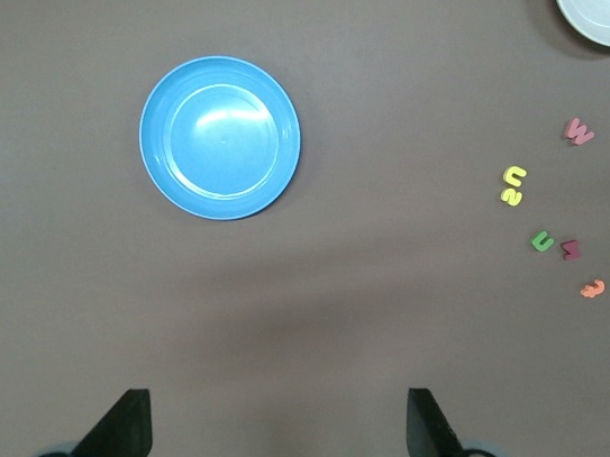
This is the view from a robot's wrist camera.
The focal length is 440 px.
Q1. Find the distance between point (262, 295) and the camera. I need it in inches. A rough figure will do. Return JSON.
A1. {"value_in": 23}

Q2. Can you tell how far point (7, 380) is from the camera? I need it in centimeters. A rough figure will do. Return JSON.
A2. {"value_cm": 61}

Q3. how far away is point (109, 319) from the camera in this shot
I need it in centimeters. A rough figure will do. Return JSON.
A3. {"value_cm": 60}

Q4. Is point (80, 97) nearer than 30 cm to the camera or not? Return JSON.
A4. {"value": false}

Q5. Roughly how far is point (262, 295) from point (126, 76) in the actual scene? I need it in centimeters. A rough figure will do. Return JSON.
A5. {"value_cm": 33}

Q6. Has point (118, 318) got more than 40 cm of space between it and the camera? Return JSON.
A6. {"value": true}

